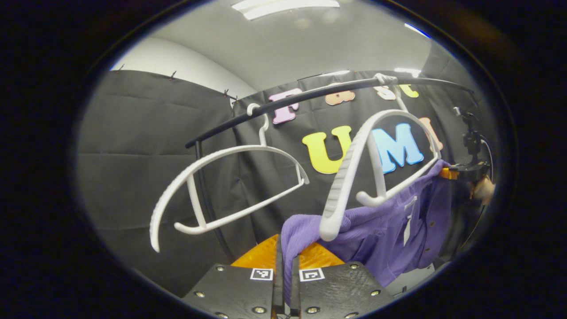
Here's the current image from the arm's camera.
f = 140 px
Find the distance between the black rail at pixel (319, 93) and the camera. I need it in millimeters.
204 mm or so.
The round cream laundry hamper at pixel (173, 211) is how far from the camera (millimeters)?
This image doesn't seem to have a round cream laundry hamper in it.
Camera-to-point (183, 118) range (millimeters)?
The camera is 718 mm from point (183, 118).
